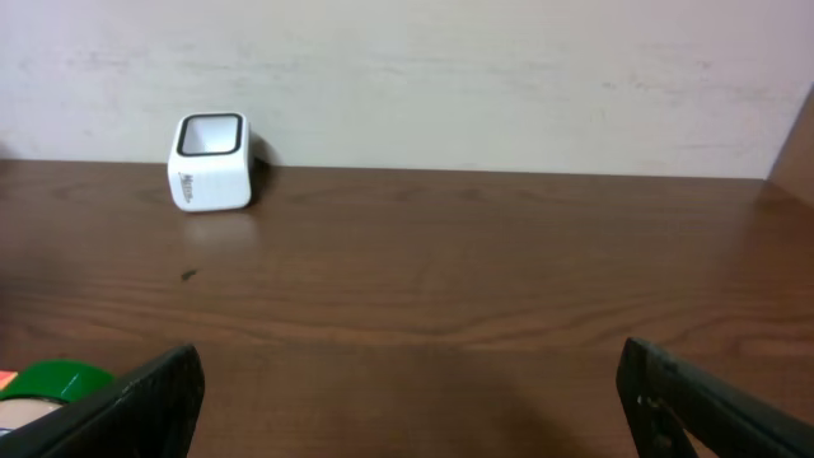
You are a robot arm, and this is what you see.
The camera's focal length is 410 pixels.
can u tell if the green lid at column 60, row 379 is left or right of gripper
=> left
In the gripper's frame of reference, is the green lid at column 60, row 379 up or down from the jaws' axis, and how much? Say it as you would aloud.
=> nine centimetres down
